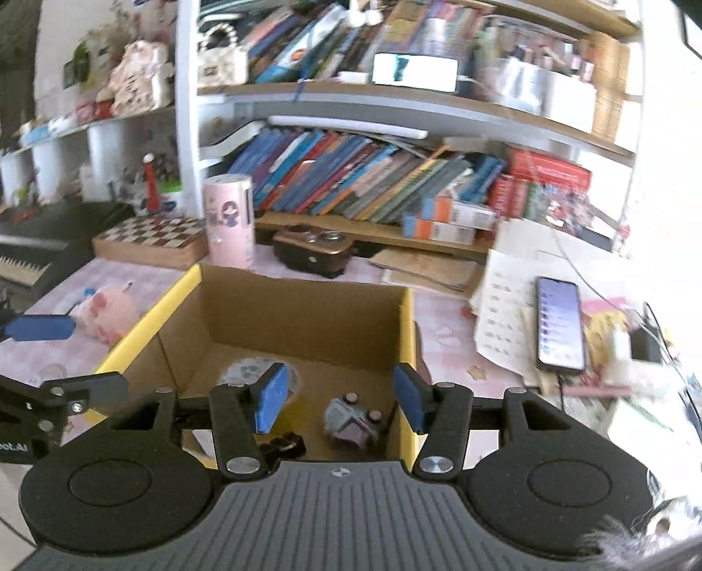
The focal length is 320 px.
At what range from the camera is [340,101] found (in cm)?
61.6

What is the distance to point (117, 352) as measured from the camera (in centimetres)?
22.2

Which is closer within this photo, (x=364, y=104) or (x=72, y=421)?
(x=72, y=421)

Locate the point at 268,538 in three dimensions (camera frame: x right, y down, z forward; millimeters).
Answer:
(-10, 37, 38)

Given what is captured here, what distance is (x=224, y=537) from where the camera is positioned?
37 mm

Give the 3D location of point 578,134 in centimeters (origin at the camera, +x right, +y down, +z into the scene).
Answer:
(45.2, -29.6, 44.3)

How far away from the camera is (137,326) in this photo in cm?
24.9

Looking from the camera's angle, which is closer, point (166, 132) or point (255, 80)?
point (255, 80)

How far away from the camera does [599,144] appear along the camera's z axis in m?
0.44

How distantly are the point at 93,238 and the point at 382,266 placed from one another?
25.23 inches

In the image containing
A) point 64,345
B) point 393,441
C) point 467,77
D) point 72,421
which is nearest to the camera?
point 393,441

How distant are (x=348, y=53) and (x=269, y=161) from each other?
0.29 metres

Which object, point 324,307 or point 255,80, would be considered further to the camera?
point 255,80

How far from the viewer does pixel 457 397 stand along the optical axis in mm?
85

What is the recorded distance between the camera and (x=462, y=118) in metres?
0.63

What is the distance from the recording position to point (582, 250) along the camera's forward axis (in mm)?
444

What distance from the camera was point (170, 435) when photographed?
62mm

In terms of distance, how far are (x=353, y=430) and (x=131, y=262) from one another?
0.56 metres

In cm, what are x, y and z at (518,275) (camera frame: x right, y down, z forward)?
(28.1, -2.6, 45.6)

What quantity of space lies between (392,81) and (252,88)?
0.871ft

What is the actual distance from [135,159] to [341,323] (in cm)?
95.4

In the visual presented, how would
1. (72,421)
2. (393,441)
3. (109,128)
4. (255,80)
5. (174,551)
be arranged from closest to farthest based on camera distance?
(174,551) < (393,441) < (72,421) < (255,80) < (109,128)

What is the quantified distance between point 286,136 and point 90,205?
2.055 ft
